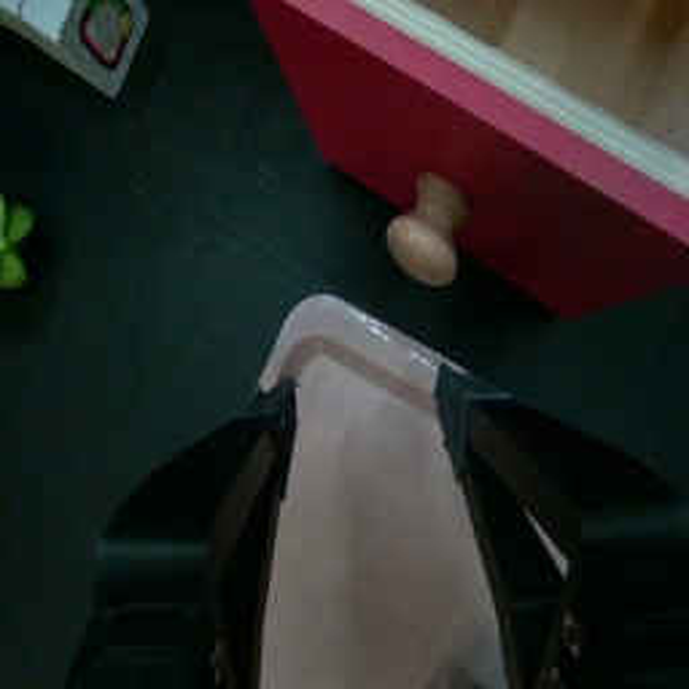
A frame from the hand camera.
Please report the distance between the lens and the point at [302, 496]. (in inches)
The depth is 8.3 inches.
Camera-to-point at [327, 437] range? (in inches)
It's roughly 8.3 inches from the lens.
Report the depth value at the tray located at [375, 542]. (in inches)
8.1 inches, roughly.
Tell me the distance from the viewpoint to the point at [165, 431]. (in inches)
The camera is 8.7 inches from the point at [165, 431].
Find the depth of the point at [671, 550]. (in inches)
Looks like 2.8 inches.
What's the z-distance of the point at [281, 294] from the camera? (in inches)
It's 8.3 inches away.
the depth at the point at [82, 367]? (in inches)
Estimated at 9.1 inches.
